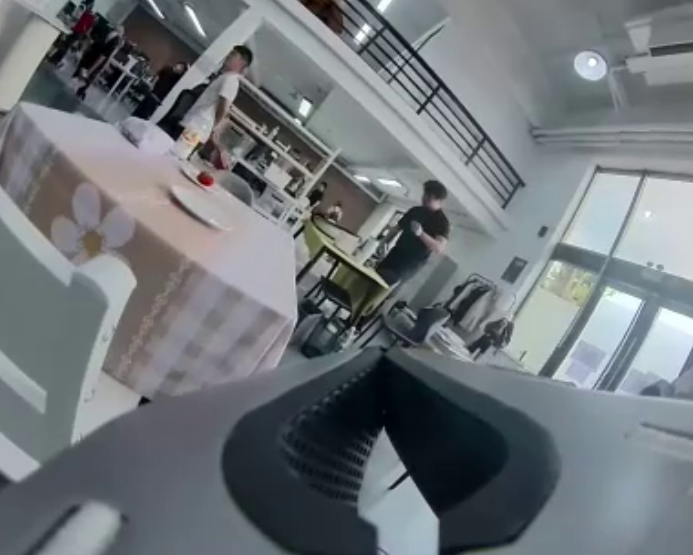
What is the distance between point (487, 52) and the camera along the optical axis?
328.1cm

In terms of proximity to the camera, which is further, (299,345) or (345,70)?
(345,70)

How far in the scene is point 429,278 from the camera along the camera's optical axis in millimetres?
5161

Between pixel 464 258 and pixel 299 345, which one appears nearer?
pixel 299 345

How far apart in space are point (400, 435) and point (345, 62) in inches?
156.43

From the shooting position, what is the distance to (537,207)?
402.1cm

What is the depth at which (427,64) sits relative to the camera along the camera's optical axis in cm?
320.3

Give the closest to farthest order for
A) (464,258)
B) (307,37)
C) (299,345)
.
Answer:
(299,345) → (307,37) → (464,258)

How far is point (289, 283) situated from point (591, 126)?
17.932 ft

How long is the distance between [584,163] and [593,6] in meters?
2.628

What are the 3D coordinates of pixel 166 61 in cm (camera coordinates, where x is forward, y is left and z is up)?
(391.7, 371.9, 394.2)

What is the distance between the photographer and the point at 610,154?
306.6 cm

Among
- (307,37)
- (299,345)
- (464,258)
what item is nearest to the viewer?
(299,345)

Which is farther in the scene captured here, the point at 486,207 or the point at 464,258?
the point at 464,258

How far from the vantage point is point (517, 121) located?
4.000 m

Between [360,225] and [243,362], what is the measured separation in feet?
17.772

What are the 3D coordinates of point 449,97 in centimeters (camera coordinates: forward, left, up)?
(354.9, -160.9, 282.8)

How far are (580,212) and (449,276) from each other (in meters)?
2.617

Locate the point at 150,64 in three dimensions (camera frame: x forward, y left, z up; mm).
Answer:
(3866, 4059, 3855)

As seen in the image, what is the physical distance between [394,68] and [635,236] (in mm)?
4407

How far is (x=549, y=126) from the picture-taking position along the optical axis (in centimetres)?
402.1

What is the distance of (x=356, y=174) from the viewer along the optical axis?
5.419 meters

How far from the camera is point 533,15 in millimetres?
2497
